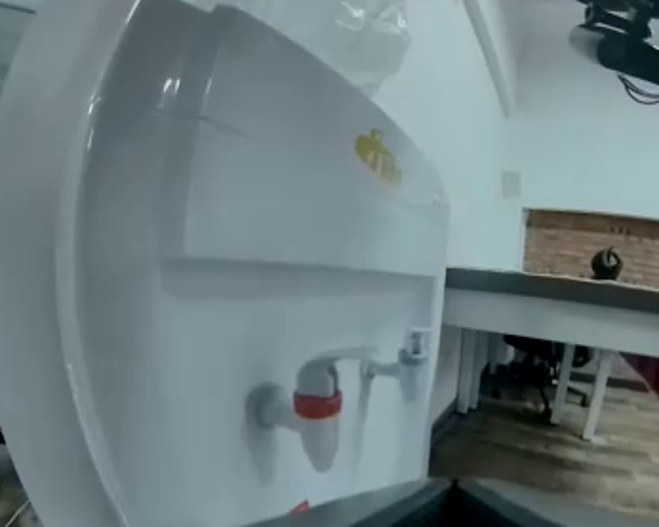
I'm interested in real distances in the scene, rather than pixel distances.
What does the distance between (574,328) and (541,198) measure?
2.006 m

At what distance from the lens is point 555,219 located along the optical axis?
1.719 m

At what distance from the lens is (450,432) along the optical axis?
1009 mm

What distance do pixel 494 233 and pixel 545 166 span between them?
0.701m

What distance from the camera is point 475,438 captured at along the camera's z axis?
936 mm

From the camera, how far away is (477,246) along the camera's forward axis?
1375 millimetres

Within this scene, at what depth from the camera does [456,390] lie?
117.8 centimetres

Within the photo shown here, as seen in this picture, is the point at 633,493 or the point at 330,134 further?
the point at 633,493

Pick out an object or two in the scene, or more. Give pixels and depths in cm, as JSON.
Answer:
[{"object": "white table", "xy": [646, 333], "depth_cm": 15.9}]

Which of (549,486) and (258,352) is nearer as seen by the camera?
(258,352)

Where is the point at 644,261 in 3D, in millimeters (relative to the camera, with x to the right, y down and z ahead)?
(2126, -169, 1247)

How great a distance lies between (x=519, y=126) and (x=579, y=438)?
213.4cm

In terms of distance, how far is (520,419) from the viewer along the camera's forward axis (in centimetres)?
101.7

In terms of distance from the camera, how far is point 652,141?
1168mm

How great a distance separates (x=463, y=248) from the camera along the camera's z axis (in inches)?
48.03

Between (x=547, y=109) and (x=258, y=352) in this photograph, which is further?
(x=547, y=109)

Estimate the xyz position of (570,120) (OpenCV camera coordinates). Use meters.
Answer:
(1.564, -1.159, 1.559)

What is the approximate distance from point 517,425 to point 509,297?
1.190 metres
